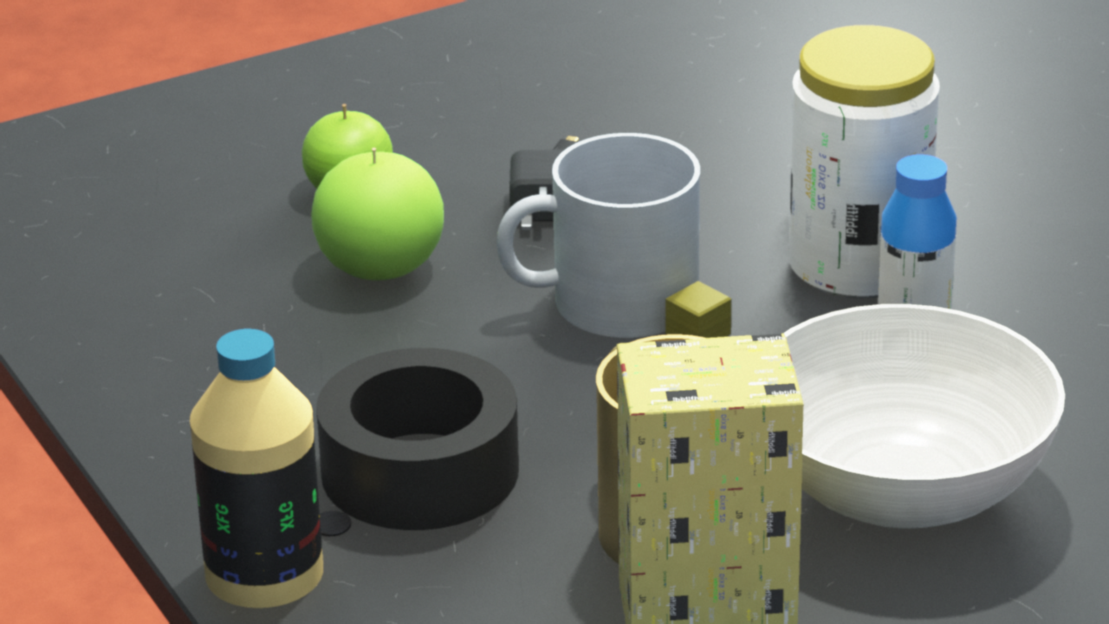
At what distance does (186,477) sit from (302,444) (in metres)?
0.165

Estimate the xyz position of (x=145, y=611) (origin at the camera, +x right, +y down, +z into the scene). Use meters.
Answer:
(-0.356, 0.260, 2.776)

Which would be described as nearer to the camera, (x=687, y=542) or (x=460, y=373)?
(x=687, y=542)

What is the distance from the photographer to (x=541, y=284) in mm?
1971

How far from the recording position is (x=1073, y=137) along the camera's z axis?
2.156 metres

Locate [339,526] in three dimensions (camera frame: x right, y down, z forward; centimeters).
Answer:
(-12.1, 12.1, 179.6)

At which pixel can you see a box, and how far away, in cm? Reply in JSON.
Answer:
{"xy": [710, 481], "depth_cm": 163.3}

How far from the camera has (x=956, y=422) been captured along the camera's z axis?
6.073ft

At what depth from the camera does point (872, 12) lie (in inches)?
91.18

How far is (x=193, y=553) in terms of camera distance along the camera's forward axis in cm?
178.0

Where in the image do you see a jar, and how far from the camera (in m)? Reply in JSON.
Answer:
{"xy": [854, 148], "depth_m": 1.927}

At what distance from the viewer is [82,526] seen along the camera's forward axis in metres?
2.883

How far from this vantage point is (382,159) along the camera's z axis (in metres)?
1.994

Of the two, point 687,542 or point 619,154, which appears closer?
point 687,542

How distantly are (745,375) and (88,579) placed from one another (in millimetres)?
1303

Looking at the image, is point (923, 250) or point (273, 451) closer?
point (273, 451)

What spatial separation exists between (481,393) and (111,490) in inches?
8.65

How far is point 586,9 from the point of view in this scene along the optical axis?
2.329 meters

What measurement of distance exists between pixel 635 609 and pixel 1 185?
0.660m
